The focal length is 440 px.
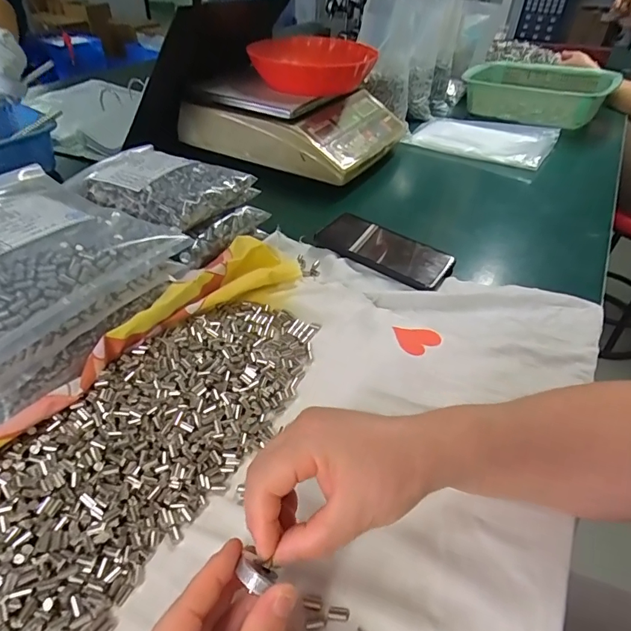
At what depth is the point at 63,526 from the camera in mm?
274

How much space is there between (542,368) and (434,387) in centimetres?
10.8

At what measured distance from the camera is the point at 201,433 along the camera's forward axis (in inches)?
13.20

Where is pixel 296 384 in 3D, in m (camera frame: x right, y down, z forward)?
(-0.017, 0.061, 0.389)

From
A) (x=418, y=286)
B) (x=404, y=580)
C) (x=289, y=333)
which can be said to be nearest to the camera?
(x=404, y=580)

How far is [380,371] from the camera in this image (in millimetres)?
403

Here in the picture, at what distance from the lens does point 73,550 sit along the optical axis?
26.7cm

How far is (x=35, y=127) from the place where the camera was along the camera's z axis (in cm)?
64.5

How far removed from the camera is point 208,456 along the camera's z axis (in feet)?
1.070

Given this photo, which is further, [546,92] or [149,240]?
[546,92]

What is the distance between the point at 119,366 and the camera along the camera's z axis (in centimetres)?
38.0

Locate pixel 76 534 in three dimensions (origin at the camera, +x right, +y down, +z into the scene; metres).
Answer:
(-0.148, 0.136, 0.272)

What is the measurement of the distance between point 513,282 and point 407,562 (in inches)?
13.77

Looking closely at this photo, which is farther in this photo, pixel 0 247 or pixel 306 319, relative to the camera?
pixel 306 319

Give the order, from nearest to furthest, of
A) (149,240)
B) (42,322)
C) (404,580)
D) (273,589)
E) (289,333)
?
(273,589) → (404,580) → (42,322) → (149,240) → (289,333)

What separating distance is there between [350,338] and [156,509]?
0.739ft

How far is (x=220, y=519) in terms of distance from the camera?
0.977ft

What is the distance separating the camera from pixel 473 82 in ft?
3.159

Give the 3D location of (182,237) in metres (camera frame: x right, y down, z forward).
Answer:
(-0.123, -0.072, 0.408)

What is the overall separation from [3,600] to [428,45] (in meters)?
1.088

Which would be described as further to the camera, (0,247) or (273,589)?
(0,247)

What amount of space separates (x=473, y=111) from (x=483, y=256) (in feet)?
1.948

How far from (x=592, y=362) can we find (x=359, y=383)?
0.223 metres
